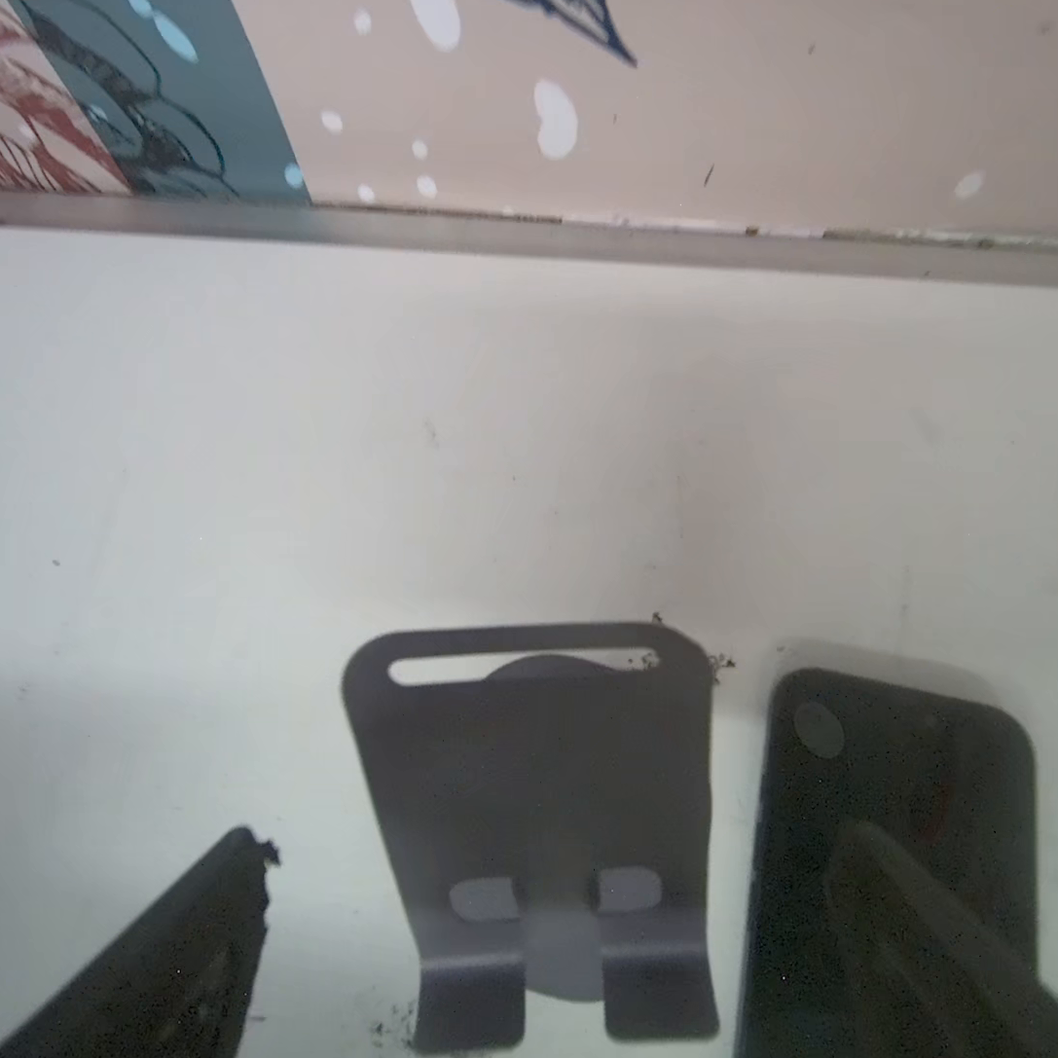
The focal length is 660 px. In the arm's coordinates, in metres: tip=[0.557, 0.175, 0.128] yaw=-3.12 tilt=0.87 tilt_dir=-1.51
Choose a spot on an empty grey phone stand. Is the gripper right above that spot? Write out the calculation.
Empty grey phone stand: pixel (535, 800)
Where the gripper would land: (555, 845)
Error right in the image ≈ -0.003 m
Error up in the image ≈ 0.007 m
Image right, in the arm's axes = (cos(yaw), sin(yaw)) = (cos(-3.12), sin(-3.12)) = (-1.000, -0.022)
Image up, in the arm's axes = (-sin(yaw), cos(yaw)) = (0.022, -1.000)
Move = error right × image right + error up × image up = -0.003 × (-1.000, -0.022) + 0.007 × (0.022, -1.000) = (0.003, -0.007) m
New position = tip + move = (0.557, 0.175) + (0.003, -0.007) = (0.560, 0.168) m
Distance to move = √(0.003² + (-0.007)²) = 0.008 m
Lined up (within 0.02 m)? 0.008 < 0.02, so yes
